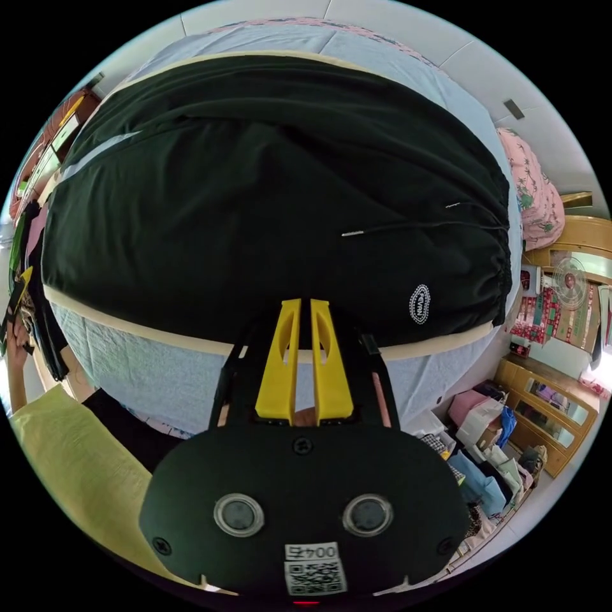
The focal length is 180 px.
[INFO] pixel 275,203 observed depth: 140 mm
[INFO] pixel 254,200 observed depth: 137 mm
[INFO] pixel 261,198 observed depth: 138 mm
